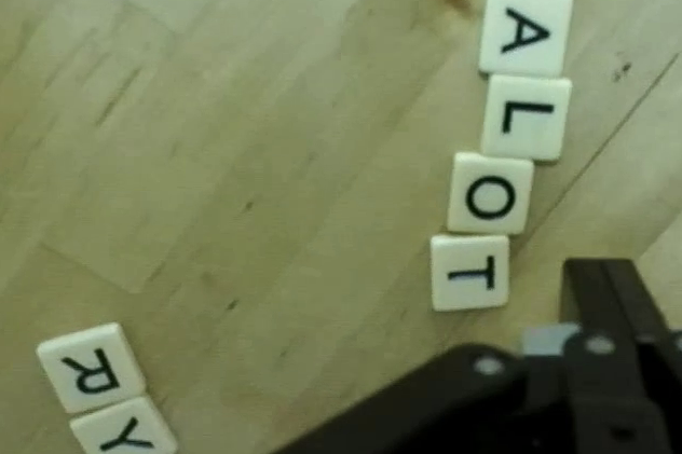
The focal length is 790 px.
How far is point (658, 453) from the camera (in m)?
0.094
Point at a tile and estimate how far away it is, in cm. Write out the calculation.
Location: (528, 100)
Opposite edges: (485, 113), (565, 121)
Apparent span = sqrt((565 - 485)**2 + (121 - 113)**2) = 80 px
Real span ~ 1.9 cm
Distance = focal length * real span / apparent span = 790 * 1.9 / 80 = 18.8 cm
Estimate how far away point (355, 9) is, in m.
0.167
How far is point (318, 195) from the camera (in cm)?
18.1
